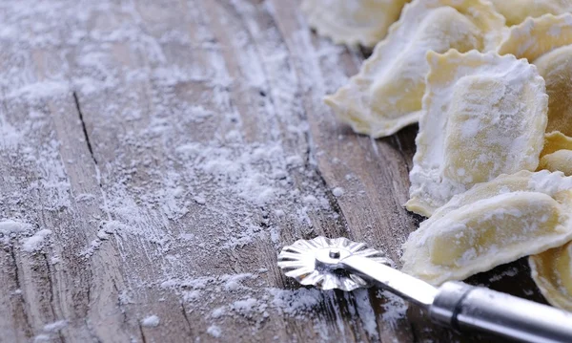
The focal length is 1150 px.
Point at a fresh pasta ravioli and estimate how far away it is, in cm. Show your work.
Location: (476, 124)
Endpoints: (417, 212), (521, 59)
Size in the image = sqrt((521 - 417)^2 + (212 - 59)^2) = 185 px
Physical size: about 6.1 cm
Depth = focal length * physical size / size in the image = 1150 * 6.1 / 185 = 37.9 cm
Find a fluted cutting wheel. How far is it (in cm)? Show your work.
Location: (326, 262)
Endpoints: (278, 261), (392, 264)
Size in the image = sqrt((392 - 278)^2 + (264 - 261)^2) = 114 px
Physical size: about 3.5 cm
Depth = focal length * physical size / size in the image = 1150 * 3.5 / 114 = 35.3 cm
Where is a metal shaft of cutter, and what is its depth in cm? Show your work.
Location: (392, 280)
Endpoints: (343, 259), (434, 299)
Size in the image = sqrt((434 - 343)^2 + (299 - 259)^2) = 99 px
Physical size: about 2.9 cm
Depth = focal length * physical size / size in the image = 1150 * 2.9 / 99 = 33.7 cm
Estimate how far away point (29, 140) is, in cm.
42.5
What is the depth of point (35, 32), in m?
0.504
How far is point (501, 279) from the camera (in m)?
0.351
